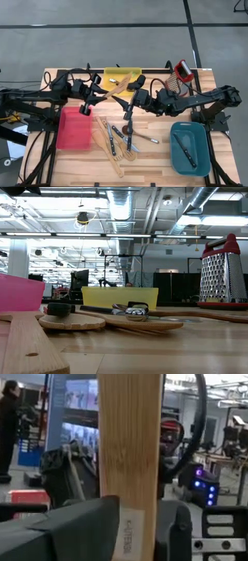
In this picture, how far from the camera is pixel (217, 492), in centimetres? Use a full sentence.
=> In this image, the depth of pixel (217, 492) is roughly 508.7cm.
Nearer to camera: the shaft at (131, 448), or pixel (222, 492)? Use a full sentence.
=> Of the shaft at (131, 448) and pixel (222, 492), the shallower in depth is the shaft at (131, 448).
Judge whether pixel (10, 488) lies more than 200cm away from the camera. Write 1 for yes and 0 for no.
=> 0
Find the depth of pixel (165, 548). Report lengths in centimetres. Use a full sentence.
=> The camera's distance to pixel (165, 548) comes out to 14.8cm.
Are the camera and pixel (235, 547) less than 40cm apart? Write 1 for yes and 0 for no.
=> 1
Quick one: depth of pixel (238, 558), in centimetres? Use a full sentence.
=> The range from the camera to pixel (238, 558) is 21.8cm.
